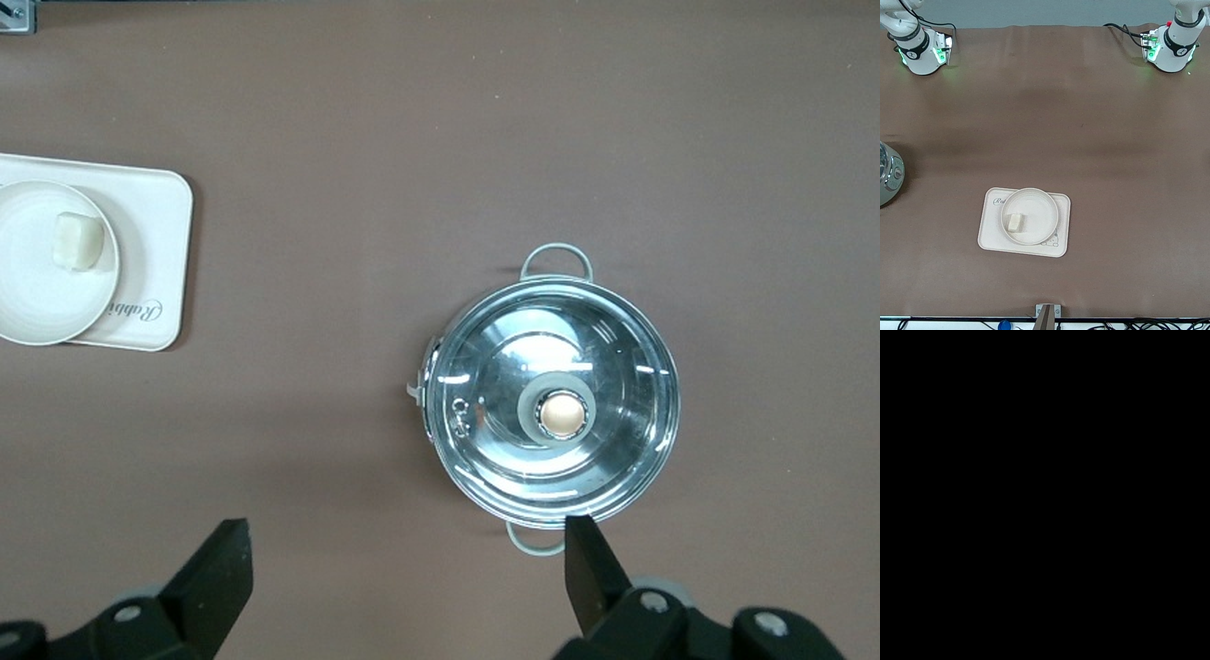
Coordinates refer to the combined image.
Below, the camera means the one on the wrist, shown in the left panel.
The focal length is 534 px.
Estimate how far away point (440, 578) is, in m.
0.65
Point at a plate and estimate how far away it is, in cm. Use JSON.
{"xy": [35, 283], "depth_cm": 64.9}
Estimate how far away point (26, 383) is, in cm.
65.7
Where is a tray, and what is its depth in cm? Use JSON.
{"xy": [152, 263], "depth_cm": 64.4}
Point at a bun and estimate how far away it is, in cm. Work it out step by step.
Position in the image: (79, 243)
Edge pixels: (77, 270), (81, 216)
Apparent size = sqrt((81 - 77)**2 + (270 - 216)**2) = 54 px
Actual size ~ 6.7 cm
Distance = focal length * actual size / apparent size = 534 * 6.7 / 54 = 66.3 cm
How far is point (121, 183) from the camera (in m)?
0.64
